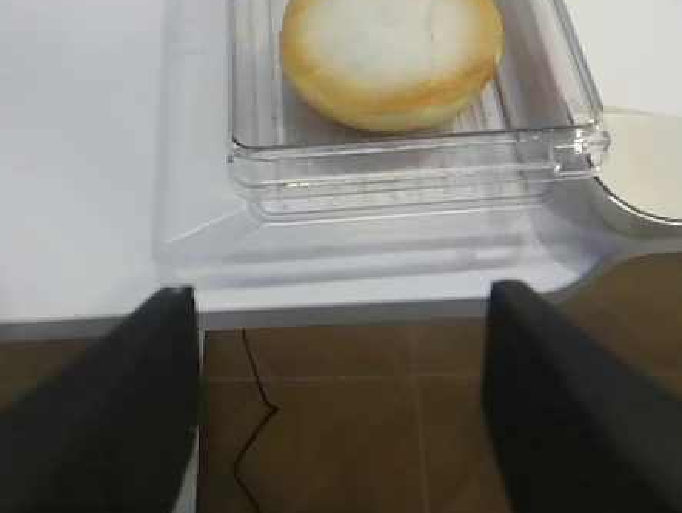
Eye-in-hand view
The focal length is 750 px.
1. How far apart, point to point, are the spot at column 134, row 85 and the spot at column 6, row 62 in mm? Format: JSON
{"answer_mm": 64}
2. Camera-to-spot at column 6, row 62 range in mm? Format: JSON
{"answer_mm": 348}
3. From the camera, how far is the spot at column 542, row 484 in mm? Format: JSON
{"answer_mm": 98}
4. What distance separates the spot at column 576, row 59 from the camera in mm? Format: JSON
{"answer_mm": 282}
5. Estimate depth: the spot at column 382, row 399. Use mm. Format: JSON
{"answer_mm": 1143}
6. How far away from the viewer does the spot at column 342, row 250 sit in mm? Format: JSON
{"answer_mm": 297}
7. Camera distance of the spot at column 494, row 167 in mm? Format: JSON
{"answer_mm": 264}
